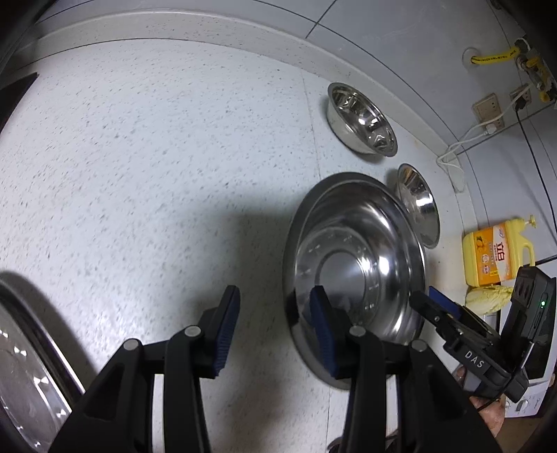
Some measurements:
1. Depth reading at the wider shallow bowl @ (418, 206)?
11.4 in
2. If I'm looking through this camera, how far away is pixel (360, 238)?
8.1 in
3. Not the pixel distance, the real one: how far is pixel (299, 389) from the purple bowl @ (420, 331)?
The camera can't see the purple bowl from here.
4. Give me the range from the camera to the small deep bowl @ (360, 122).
10.8 in
